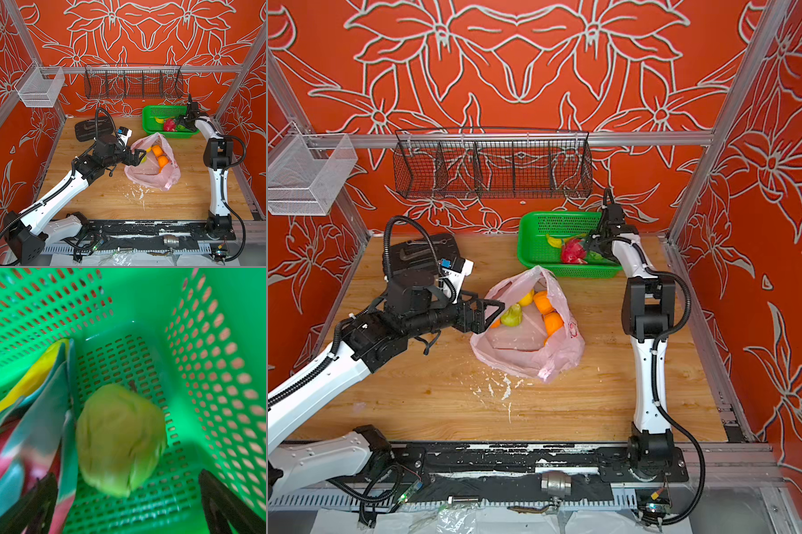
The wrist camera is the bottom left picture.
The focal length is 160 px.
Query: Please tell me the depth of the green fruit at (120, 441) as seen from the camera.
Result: 10.4 cm
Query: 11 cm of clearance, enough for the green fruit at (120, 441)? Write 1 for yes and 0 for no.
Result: 1
